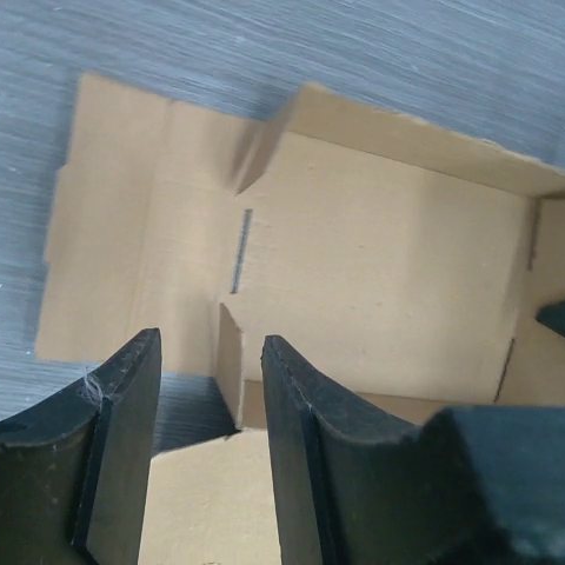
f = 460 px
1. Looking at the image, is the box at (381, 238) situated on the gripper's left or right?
right
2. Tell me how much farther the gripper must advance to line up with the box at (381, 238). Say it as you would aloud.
one hundred sixty-five millimetres
